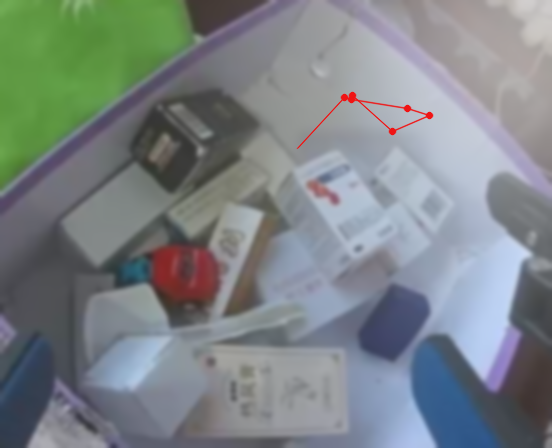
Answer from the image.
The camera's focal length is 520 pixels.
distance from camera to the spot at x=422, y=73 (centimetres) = 35
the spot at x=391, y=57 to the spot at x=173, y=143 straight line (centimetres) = 18
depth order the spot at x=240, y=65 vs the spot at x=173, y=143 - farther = spot at x=240, y=65
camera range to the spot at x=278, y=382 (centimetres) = 28
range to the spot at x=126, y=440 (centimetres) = 26
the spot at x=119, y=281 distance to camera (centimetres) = 30
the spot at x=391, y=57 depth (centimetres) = 36
